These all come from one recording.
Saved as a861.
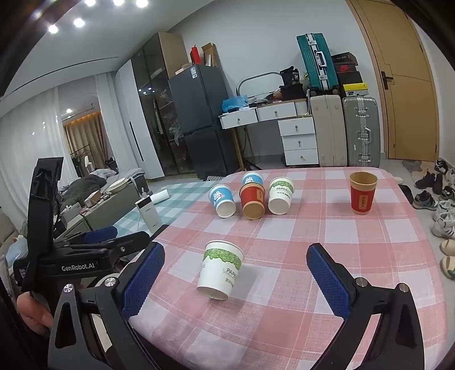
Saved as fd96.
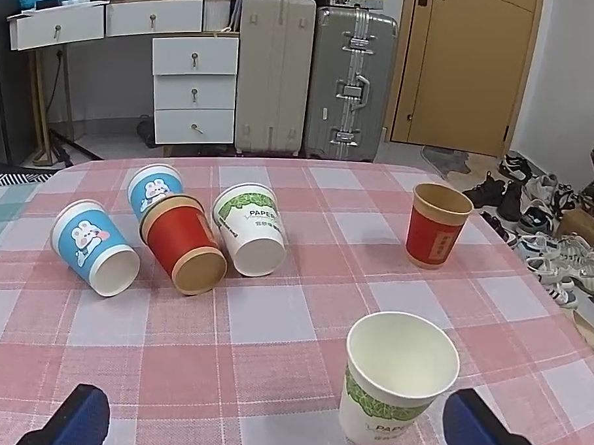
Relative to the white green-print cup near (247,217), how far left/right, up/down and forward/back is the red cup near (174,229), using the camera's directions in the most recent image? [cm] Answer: left: 6.9, down: 1.5, back: 2.9
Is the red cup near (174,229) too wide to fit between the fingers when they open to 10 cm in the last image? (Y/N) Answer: N
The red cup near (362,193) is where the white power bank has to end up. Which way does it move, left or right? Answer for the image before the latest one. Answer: right
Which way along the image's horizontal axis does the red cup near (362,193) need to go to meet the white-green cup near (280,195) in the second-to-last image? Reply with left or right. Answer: left
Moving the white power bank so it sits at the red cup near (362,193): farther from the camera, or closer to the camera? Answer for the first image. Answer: closer
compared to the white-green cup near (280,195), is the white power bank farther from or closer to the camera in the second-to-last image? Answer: farther
